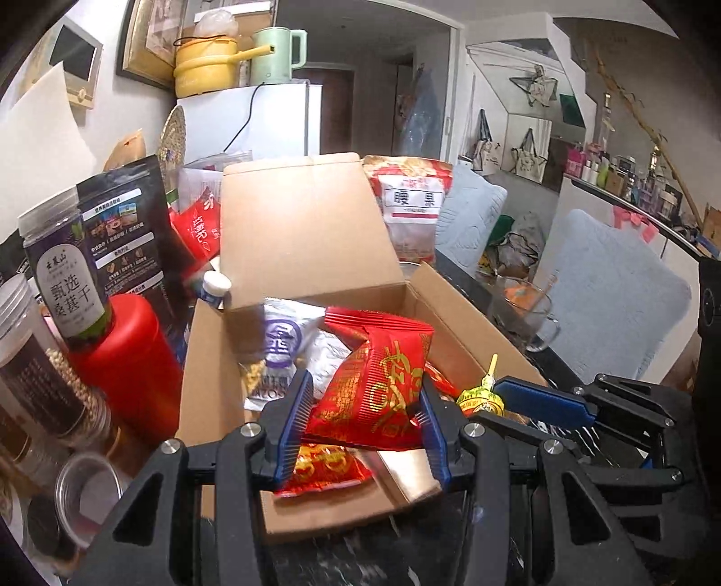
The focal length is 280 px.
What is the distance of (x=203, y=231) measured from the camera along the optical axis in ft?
1.296

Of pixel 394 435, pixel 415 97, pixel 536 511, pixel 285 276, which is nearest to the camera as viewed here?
pixel 536 511

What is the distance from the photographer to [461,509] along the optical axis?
201 mm

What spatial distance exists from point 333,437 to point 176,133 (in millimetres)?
696

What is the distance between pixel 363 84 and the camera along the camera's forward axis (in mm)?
2739

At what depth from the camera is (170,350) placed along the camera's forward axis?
0.230 m

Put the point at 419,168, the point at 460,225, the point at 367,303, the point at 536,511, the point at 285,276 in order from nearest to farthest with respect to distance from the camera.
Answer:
1. the point at 536,511
2. the point at 285,276
3. the point at 367,303
4. the point at 419,168
5. the point at 460,225

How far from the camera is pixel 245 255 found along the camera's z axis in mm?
319

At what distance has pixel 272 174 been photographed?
14.85 inches

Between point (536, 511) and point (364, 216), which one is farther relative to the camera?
point (364, 216)

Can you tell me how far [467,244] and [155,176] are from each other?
2.172 ft

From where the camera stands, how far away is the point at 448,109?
1.513 m

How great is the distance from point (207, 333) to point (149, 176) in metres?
0.195

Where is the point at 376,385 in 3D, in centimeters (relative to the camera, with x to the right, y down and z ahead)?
(0.6, 2.9, 9.9)

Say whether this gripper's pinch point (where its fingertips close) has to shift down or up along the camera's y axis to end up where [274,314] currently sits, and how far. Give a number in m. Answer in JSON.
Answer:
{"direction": "up", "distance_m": 0.025}

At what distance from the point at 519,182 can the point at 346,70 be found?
107.35 inches

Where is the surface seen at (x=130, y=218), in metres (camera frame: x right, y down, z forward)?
(-0.247, -0.093, 0.211)

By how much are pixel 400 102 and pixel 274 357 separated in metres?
2.514

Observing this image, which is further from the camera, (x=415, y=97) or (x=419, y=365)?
(x=415, y=97)

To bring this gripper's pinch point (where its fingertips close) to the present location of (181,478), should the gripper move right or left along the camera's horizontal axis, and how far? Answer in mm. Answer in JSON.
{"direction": "left", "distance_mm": 49}

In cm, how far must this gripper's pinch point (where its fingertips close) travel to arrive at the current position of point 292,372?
13.6

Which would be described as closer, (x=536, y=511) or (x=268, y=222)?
(x=536, y=511)

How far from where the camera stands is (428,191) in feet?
1.516

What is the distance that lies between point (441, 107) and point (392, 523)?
2222 mm

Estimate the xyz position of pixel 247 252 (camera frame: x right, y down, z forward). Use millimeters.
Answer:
(-139, -66, 321)

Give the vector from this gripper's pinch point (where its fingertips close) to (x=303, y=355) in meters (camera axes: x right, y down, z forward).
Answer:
(-0.054, 0.015, 0.135)

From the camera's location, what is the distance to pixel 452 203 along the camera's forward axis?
70.7cm
